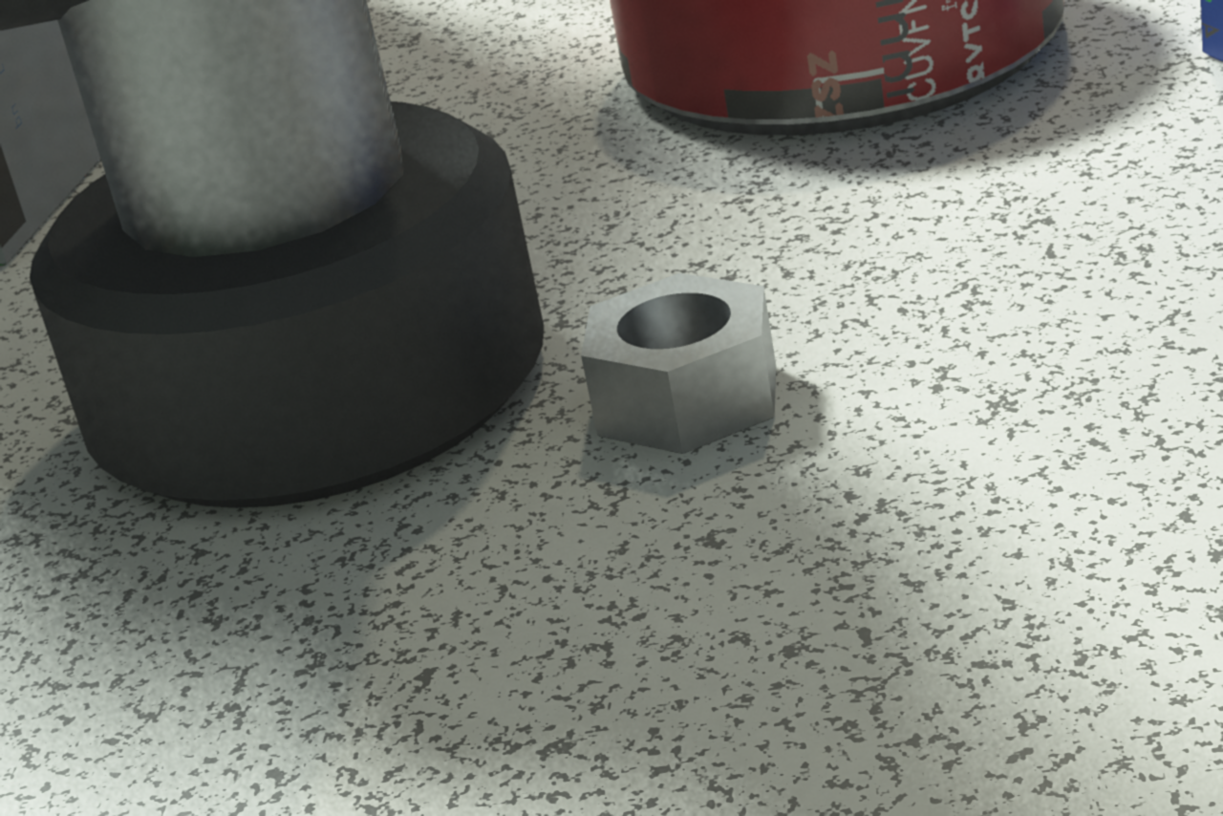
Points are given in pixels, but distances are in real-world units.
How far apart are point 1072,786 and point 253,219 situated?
0.138m

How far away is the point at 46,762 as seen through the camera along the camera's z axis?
10.85 inches

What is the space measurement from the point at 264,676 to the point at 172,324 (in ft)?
0.170

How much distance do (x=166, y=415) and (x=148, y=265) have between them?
0.022 metres

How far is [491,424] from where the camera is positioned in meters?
0.329

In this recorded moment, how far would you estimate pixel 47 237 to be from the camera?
330 millimetres

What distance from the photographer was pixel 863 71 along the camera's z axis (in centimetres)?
38.9

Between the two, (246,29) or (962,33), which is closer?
(246,29)

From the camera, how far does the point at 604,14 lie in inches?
18.61

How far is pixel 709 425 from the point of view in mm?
312

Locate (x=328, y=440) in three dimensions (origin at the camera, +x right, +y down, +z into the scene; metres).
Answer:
(-0.039, 0.004, 0.311)

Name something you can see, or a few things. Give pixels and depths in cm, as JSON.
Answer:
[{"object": "nut", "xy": [685, 378], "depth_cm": 30.7}]

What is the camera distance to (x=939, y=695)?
257mm

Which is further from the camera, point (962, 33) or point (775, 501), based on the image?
point (962, 33)

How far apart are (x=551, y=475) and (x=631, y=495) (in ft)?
0.046

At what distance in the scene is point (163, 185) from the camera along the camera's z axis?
1.014 feet

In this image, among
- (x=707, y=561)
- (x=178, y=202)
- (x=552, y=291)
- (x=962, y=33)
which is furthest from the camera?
(x=962, y=33)

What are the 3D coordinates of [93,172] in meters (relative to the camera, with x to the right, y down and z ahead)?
(-0.103, -0.047, 0.445)
